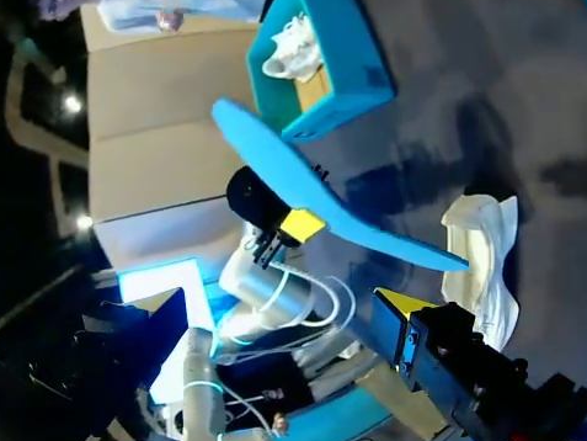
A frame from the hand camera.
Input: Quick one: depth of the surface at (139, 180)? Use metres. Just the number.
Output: 1.60
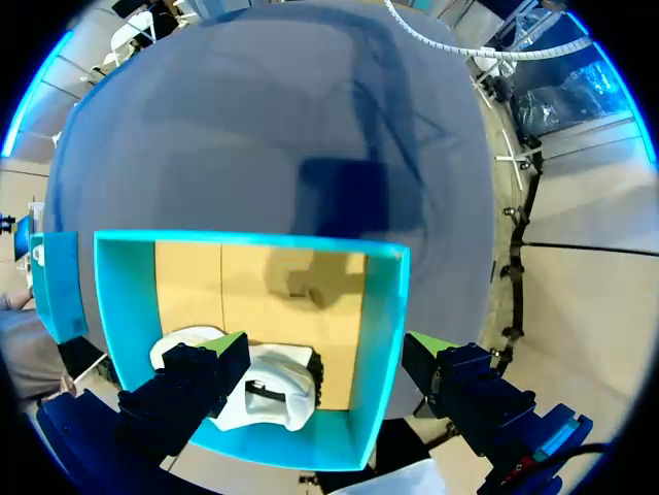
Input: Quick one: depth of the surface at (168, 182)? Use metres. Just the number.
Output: 0.29
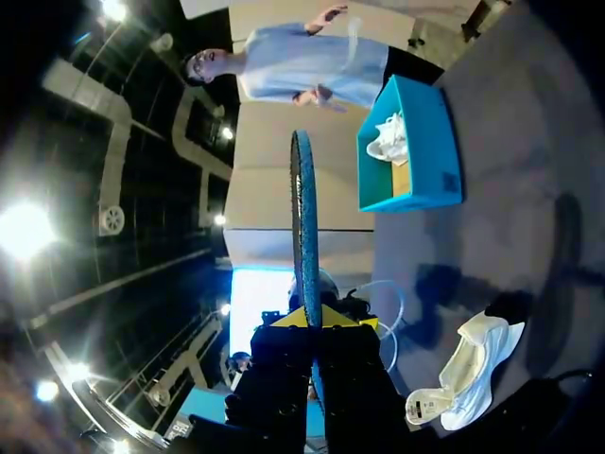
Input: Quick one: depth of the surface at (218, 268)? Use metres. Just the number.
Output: 4.41
